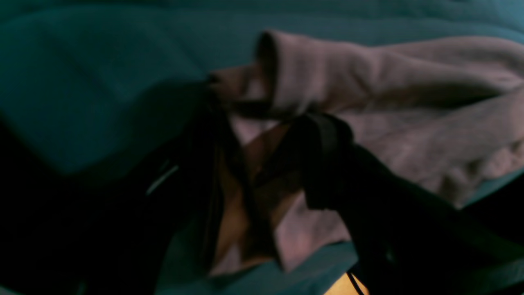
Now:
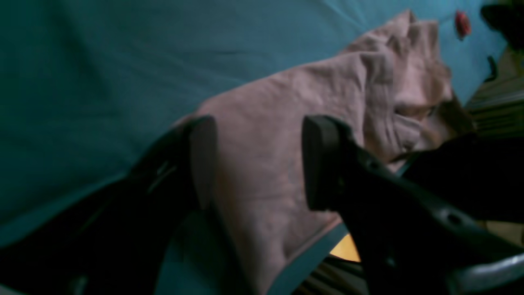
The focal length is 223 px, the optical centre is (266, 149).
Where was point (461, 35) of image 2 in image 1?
out of view
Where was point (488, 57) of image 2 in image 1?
out of view
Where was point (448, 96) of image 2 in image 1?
out of view
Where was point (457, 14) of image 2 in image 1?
out of view
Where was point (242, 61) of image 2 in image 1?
out of view
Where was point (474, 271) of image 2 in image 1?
on the gripper
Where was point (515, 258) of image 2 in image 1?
on the gripper
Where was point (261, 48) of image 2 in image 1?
out of view
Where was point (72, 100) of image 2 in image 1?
out of view
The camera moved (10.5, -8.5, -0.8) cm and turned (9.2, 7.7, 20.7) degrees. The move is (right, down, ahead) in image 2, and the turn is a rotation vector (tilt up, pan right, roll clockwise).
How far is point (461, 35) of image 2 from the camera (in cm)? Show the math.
In image 1: out of view, so can't triangulate
Estimated depth ≈ 44.7 cm
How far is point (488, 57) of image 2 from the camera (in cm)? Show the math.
In image 1: out of view, so can't triangulate
Estimated depth ≈ 51.6 cm
